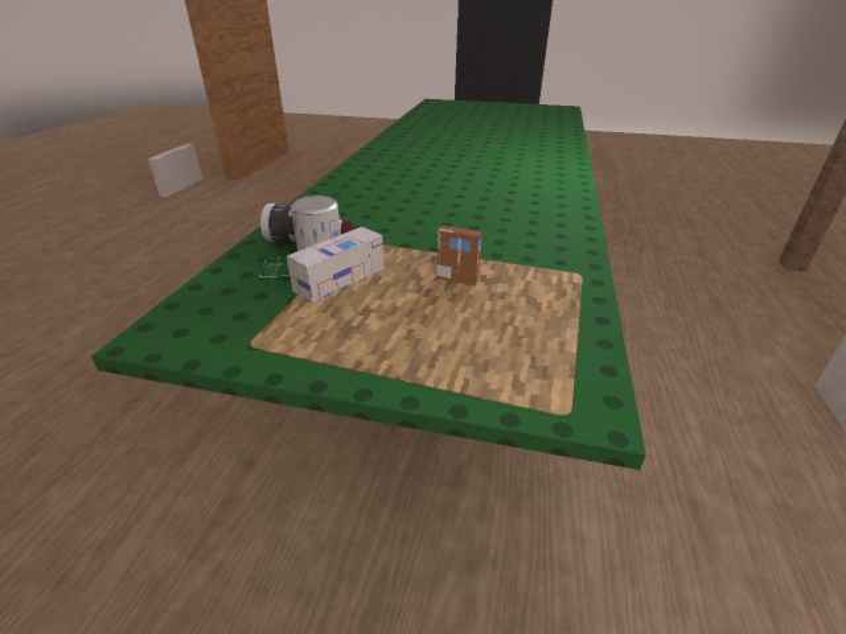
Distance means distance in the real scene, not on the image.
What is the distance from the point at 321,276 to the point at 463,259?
9 inches
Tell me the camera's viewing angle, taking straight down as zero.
56 deg
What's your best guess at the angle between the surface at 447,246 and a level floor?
90 deg
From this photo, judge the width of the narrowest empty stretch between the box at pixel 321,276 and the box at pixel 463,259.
4 inches
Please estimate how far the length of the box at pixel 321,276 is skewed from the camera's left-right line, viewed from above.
48 deg
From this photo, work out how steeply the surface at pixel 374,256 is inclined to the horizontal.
90 deg
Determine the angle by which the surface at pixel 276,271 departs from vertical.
85 deg
